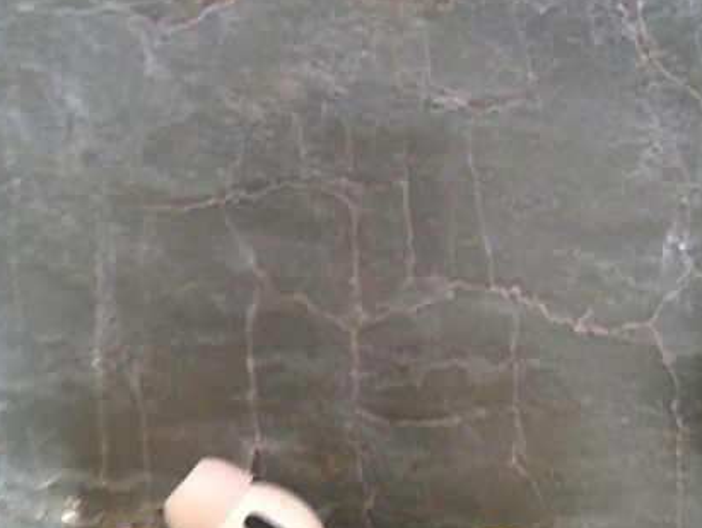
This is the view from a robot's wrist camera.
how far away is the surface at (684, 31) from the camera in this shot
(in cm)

Around 8.8 cm.

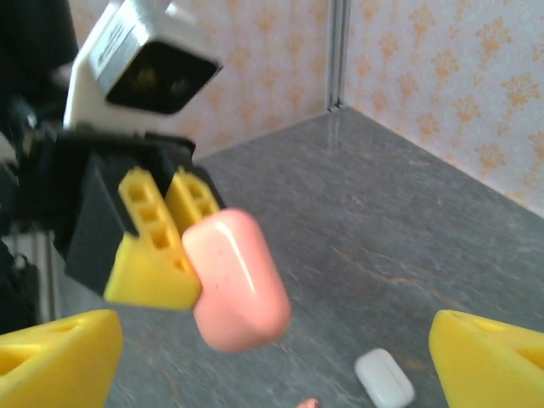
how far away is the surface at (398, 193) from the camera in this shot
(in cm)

Around 59.1 cm.

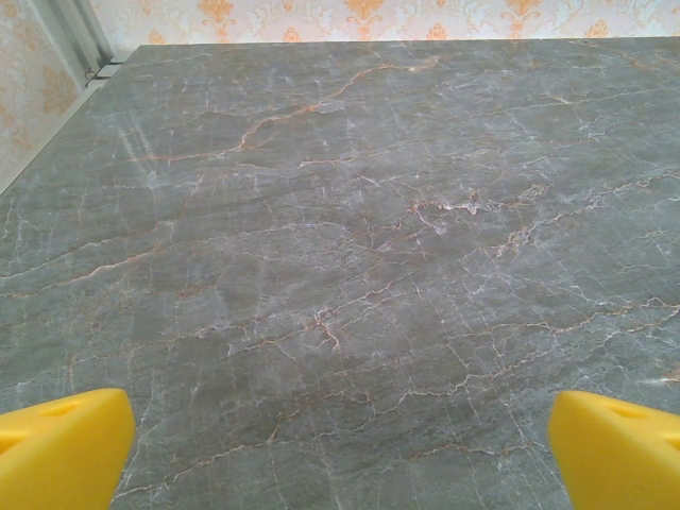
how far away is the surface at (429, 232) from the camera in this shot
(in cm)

Around 22.8 cm.

